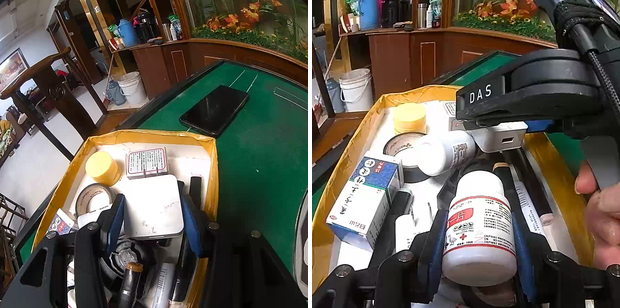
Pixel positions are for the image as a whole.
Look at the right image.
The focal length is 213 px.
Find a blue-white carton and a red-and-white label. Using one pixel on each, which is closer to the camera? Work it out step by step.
Blue-white carton: pixel (364, 202), depth ≈ 13.2 cm
Red-and-white label: pixel (480, 226), depth ≈ 8.8 cm
Compare the depths: 8.8 < 13.2
Closer to the camera: red-and-white label
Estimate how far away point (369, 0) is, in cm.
110.0
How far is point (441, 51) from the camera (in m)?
1.32
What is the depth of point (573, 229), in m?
0.15
